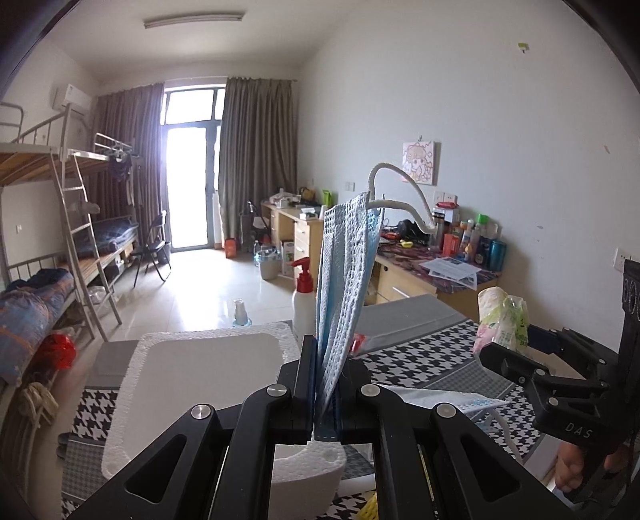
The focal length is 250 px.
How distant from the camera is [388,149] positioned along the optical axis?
64.78 inches

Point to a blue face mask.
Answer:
[344, 280]

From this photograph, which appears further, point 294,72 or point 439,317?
point 294,72

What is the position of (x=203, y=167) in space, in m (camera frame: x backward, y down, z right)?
(-3.083, -1.653, -1.754)

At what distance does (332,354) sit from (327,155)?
2.835 metres

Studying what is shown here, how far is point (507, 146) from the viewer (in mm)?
827

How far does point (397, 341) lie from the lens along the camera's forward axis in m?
0.497

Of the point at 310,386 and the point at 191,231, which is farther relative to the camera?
the point at 191,231

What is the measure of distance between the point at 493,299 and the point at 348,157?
2.320m

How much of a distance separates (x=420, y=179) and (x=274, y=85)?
3.006 metres

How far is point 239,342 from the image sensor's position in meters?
0.237

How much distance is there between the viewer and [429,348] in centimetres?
47.3

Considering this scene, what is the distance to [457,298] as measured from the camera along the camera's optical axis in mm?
781

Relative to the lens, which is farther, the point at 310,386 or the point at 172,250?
the point at 172,250

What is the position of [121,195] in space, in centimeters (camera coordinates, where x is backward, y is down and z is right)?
(-245.3, -117.3, -282.2)

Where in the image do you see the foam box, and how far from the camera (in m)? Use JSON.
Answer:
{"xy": [192, 372], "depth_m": 0.212}

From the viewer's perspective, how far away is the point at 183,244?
3329mm

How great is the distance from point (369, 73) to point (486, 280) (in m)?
1.975

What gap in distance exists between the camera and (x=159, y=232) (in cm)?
263.6
